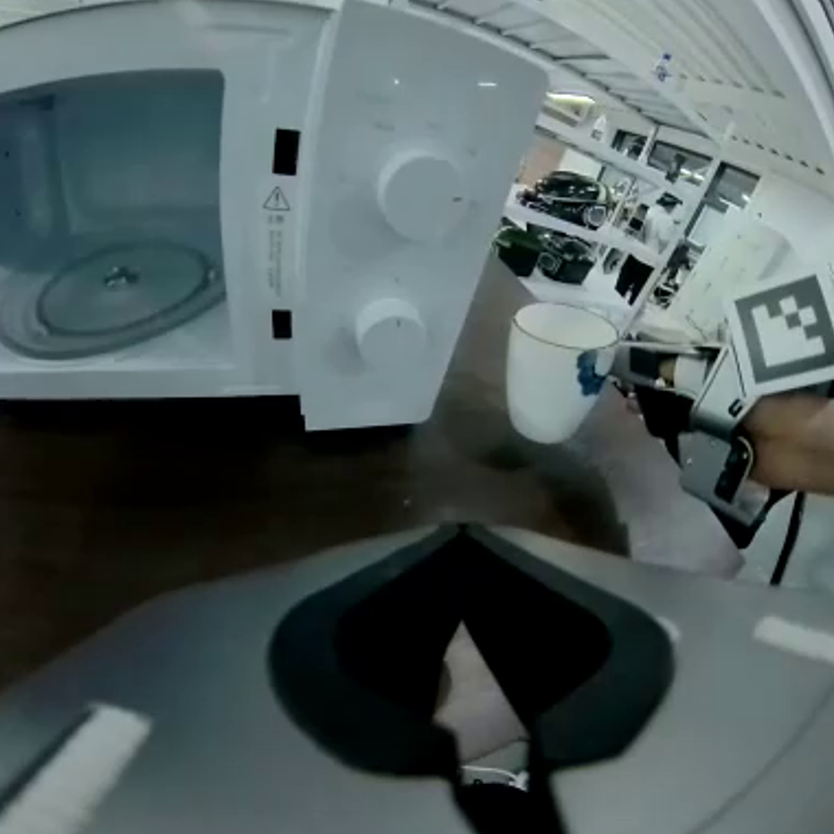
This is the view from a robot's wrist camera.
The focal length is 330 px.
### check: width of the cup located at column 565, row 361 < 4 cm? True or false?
false

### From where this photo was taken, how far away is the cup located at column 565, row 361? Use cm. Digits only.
23.3

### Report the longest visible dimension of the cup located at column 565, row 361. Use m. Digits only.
0.127

